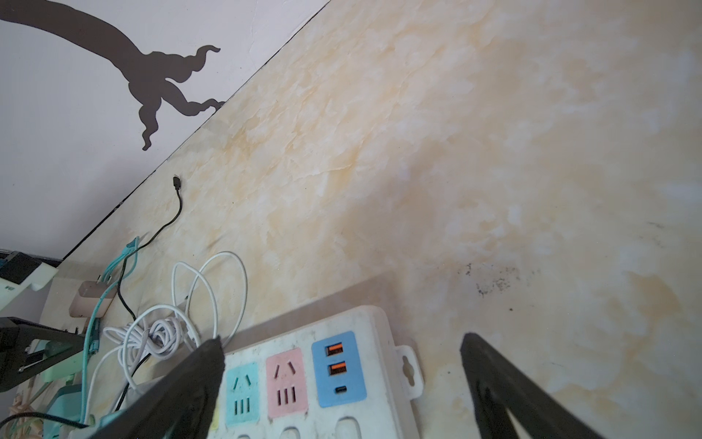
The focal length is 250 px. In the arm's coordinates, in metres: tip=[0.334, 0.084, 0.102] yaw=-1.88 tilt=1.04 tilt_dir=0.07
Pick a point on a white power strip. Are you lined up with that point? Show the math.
White power strip: at (320, 381)
Spot straight below the gripper: (408, 344)
Error right in the image: about -0.051 m
Error up in the image: about -0.019 m
Image right, in the arm's axes = (cos(yaw), sin(yaw)) = (cos(-1.88), sin(-1.88)) = (-0.304, -0.953)
Image up, in the arm's axes = (-sin(yaw), cos(yaw)) = (0.953, -0.304)
Move = error right * image right + error up * image up = -0.051 * (-0.304, -0.953) + (-0.019) * (0.953, -0.304) = (-0.003, 0.054) m
Target = tip + move = (0.334, 0.084) + (-0.003, 0.054) = (0.331, 0.138) m
Distance to move = sqrt((-0.003)^2 + 0.054^2) = 0.054 m
Lined up (within 0.02 m)? 0.054 >= 0.02, so no
